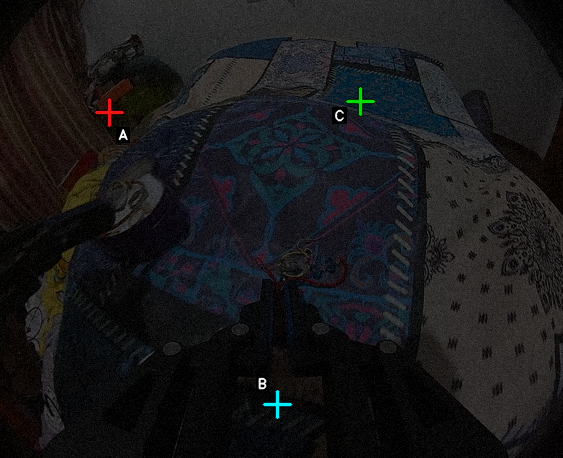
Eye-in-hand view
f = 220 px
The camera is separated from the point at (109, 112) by 41.4 inches.
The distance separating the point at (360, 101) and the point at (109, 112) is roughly 66.0 inches.
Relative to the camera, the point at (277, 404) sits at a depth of 3.4 inches.
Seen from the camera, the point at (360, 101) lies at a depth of 12.2 inches.
